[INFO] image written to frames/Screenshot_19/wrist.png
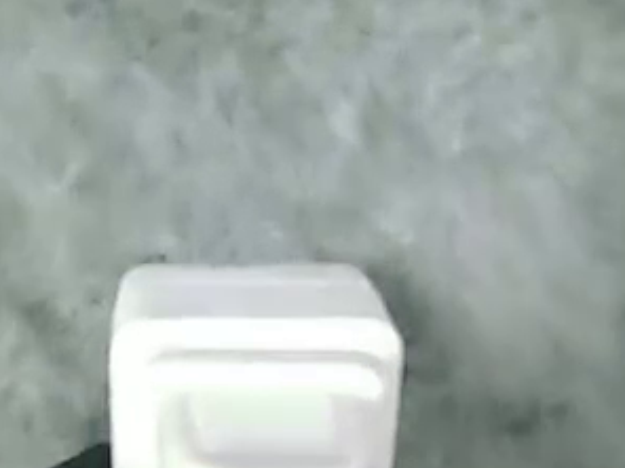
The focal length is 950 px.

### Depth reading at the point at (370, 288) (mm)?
About 106mm from the camera.

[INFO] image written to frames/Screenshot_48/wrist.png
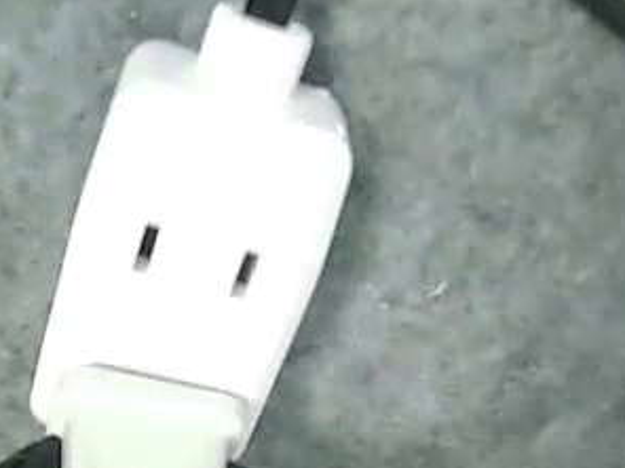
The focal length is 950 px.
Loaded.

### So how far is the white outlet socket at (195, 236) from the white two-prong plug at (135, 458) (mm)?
The distance is about 28mm.

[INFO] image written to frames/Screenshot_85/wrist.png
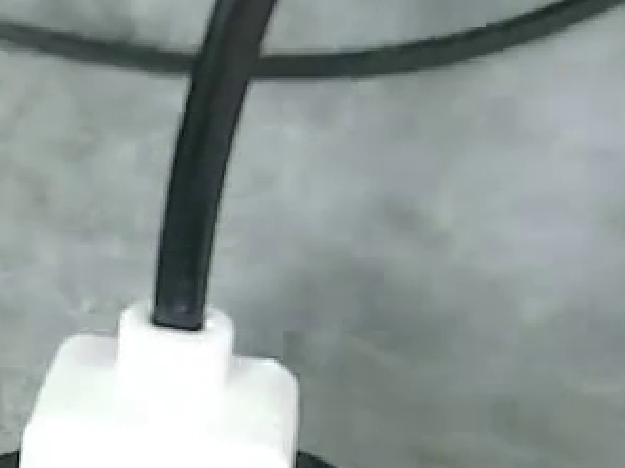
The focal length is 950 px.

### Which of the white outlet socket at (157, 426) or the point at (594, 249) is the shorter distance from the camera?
The white outlet socket at (157, 426) sits closer.

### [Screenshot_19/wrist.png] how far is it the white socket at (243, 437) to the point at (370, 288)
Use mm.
That's roughly 23mm.

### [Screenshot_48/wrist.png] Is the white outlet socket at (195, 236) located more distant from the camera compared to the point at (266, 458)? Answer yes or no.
no

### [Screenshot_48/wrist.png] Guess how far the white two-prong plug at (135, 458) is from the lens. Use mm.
Depth: 112mm.

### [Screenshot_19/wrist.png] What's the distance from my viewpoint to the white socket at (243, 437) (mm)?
The white socket at (243, 437) sits about 95mm away.

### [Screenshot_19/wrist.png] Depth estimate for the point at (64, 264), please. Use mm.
About 109mm.

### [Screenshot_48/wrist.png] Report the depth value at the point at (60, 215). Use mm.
The depth is 129mm.

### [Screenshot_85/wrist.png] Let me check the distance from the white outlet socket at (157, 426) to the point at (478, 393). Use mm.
They're about 71mm apart.

